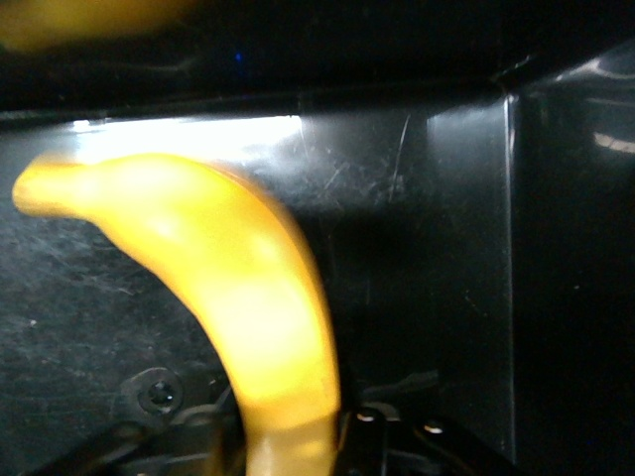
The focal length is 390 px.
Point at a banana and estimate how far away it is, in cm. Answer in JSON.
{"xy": [248, 288], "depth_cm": 11.4}
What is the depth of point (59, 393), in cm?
15.0
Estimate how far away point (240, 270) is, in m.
0.11
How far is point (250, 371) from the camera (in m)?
0.12
